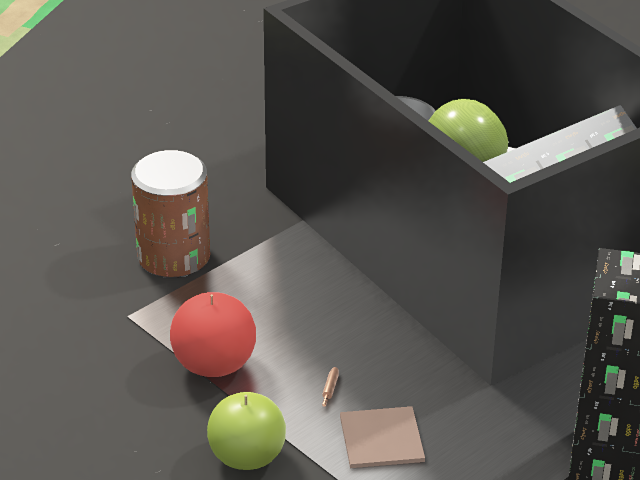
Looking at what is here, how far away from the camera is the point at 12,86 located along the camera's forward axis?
201.1 cm

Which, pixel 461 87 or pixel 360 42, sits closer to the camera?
pixel 360 42

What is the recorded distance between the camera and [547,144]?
1622 millimetres

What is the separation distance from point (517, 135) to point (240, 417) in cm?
54.2

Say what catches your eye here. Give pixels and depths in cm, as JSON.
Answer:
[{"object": "tile", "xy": [381, 437], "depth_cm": 154.3}, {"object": "can", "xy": [171, 213], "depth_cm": 167.7}]

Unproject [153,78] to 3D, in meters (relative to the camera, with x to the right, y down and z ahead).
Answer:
(-0.195, -0.190, 2.027)

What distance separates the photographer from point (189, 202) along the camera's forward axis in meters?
1.677

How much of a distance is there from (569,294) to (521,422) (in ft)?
0.427

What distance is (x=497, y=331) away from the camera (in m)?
1.567

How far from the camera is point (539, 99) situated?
1808mm

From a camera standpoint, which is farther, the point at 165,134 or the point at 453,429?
the point at 165,134

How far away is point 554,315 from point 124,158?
545mm

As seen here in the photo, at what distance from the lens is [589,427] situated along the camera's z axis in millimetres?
1464

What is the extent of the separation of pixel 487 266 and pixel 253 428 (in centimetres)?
25.5

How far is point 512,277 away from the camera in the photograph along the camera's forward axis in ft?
5.045

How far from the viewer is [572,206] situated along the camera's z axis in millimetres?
1535

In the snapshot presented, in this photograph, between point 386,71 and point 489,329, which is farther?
point 386,71

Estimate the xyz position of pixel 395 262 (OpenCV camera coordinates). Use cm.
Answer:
(7.3, 2.2, 167.4)
